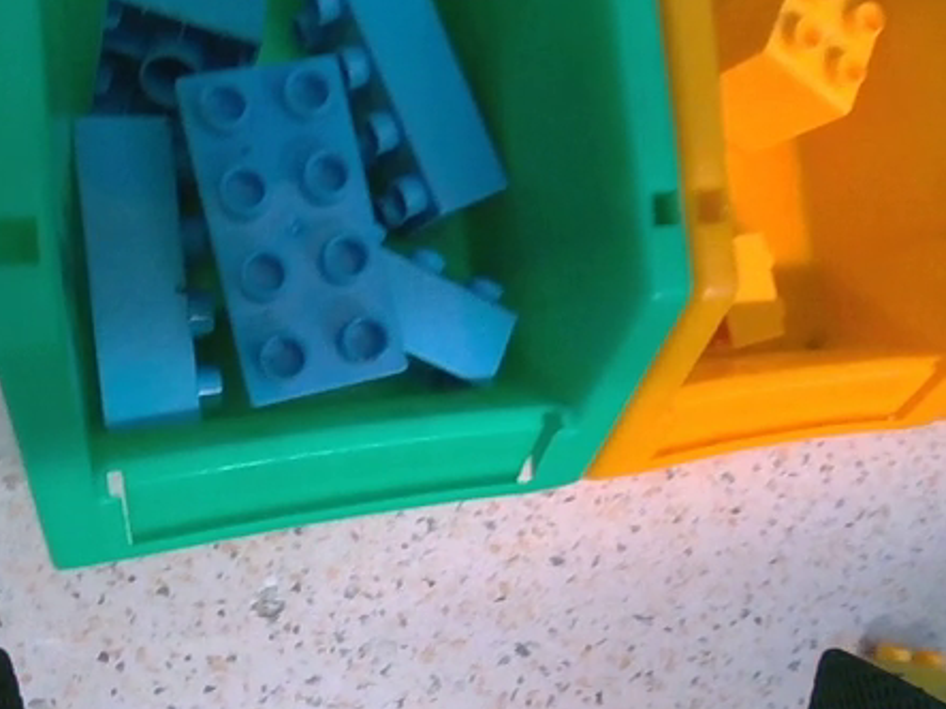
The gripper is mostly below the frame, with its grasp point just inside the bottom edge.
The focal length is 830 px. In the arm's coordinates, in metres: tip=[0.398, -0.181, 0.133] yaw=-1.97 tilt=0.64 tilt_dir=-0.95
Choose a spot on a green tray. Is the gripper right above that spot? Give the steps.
Green tray: at (297, 490)
Where the gripper would land: (239, 559)
Error right in the image ~ 0.006 m
Error up in the image ~ 0.019 m
Image right, in the arm's axes = (cos(yaw), sin(yaw)) = (cos(-1.97), sin(-1.97)) = (-0.389, -0.921)
Image up, in the arm's axes = (-sin(yaw), cos(yaw)) = (0.921, -0.389)
Move = error right * image right + error up * image up = 0.006 * (-0.389, -0.921) + 0.019 * (0.921, -0.389) = (0.015, -0.013) m
Target = tip + move = (0.398, -0.181) + (0.015, -0.013) = (0.413, -0.194) m
Length of the move = sqrt(0.015**2 + (-0.013)**2) = 0.01985 m
Lined up (within 0.02 m)? 0.01985 < 0.02, so yes
